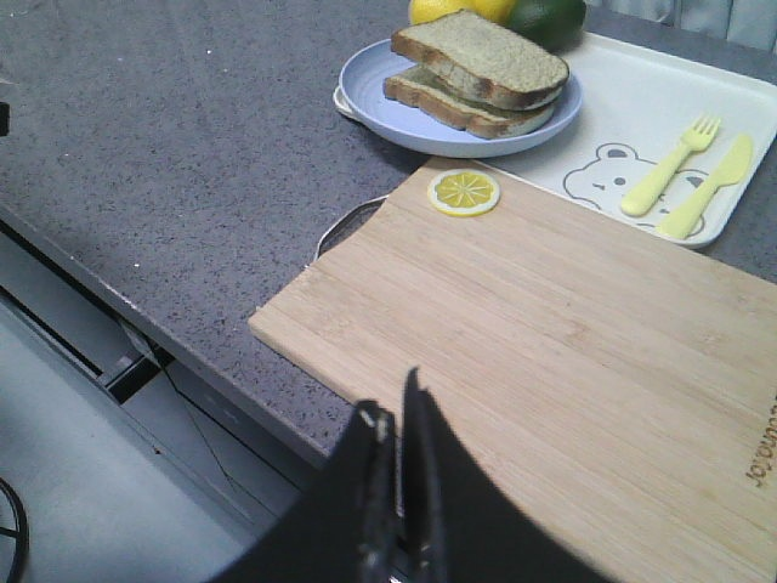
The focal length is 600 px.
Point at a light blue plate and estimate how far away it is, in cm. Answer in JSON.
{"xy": [406, 126], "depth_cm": 55.2}
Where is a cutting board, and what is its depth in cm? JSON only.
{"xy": [595, 357], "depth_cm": 37.7}
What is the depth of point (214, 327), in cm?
42.7
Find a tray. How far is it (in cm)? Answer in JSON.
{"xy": [646, 94], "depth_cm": 59.6}
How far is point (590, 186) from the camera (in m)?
0.509
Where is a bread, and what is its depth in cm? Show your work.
Pixel: (489, 66)
Endpoints: (410, 26), (553, 98)
Span in pixels = √((553 - 410)² + (98 - 26)²) = 160 px
True span ≈ 14.7 cm
Depth = focal length · true span / span in pixels = 600 · 14.7 / 160 = 55.1 cm
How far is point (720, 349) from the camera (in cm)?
37.7
